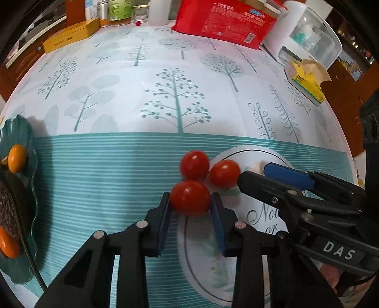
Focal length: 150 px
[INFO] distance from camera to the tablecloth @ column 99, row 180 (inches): 4.7
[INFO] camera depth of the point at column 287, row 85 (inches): 11.1
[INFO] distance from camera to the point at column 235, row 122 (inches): 7.1
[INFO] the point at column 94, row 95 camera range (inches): 6.0
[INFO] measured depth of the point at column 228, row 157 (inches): 6.2
